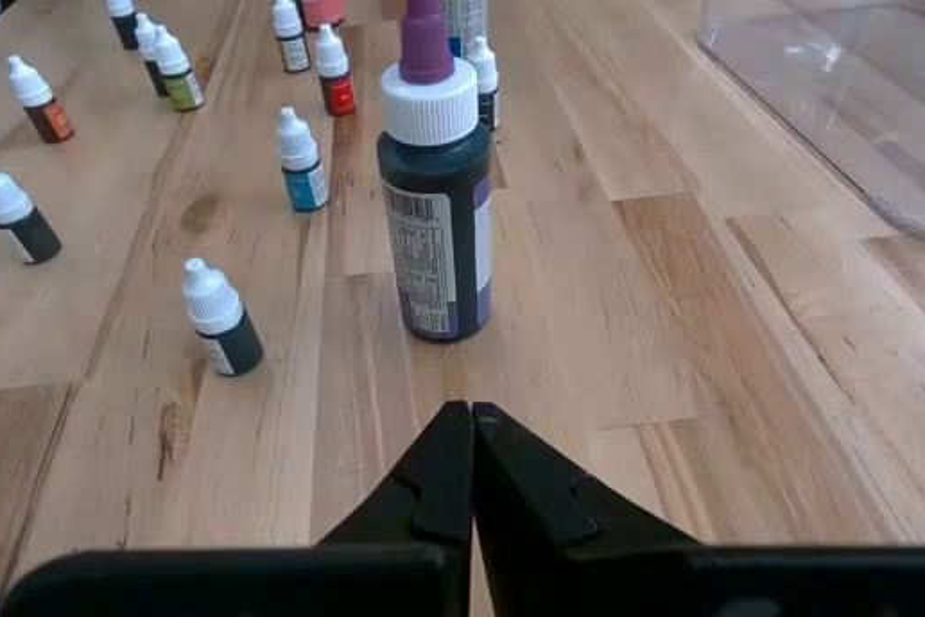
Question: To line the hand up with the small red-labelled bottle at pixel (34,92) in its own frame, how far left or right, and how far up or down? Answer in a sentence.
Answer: To center the small red-labelled bottle at pixel (34,92) on the tool axis, the gripper moves 9.3 inches to the left and 2.6 inches up.

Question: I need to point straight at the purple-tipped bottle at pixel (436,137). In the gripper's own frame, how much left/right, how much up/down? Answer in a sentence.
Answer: To center the purple-tipped bottle at pixel (436,137) on the tool axis, the gripper moves 0.3 inches to the left and 1.9 inches up.

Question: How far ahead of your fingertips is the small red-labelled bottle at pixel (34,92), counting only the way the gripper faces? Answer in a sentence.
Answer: The small red-labelled bottle at pixel (34,92) is 10.4 inches ahead.

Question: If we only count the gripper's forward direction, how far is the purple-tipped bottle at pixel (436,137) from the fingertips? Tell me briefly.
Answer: Around 2.8 inches forward.

